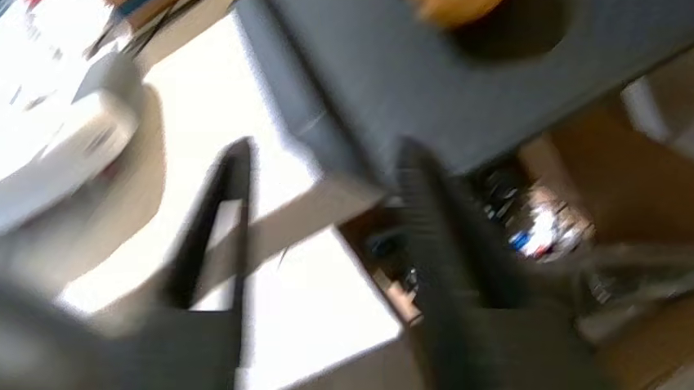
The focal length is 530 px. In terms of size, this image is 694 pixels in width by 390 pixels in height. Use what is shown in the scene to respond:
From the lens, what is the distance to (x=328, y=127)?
0.296 meters

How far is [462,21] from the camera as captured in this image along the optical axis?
0.300 m

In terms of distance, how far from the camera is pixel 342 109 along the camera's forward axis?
32.5cm

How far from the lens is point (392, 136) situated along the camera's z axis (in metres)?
0.296

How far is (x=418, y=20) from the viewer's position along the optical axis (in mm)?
344

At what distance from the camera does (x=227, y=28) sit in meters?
0.443

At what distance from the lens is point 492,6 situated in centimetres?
29.4
